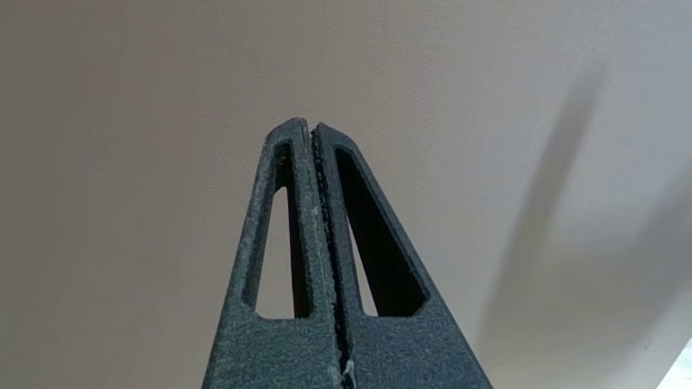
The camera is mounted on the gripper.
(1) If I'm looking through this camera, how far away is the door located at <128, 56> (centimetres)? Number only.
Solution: 38.9
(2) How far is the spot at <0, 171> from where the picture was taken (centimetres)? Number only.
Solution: 44.1
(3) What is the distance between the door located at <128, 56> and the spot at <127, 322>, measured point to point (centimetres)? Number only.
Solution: 32.0
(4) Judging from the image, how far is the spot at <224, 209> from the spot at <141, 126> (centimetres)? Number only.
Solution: 10.8
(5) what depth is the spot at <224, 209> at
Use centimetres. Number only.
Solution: 50.2
